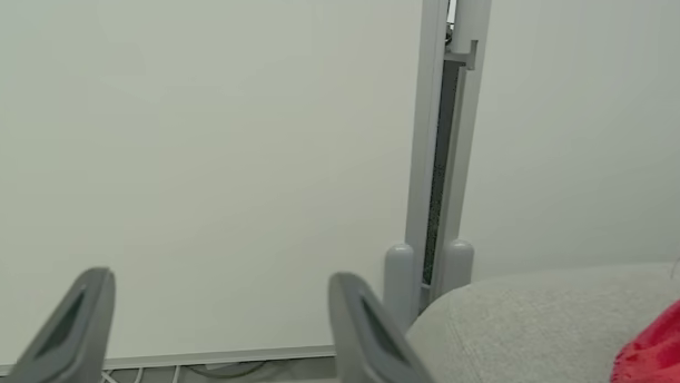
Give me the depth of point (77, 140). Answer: Approximately 25.2 inches
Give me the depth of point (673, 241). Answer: Approximately 33.3 inches
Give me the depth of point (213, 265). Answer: Approximately 28.9 inches
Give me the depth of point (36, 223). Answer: Approximately 26.1 inches
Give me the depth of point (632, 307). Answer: Approximately 16.5 inches
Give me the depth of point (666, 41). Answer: Approximately 28.9 inches
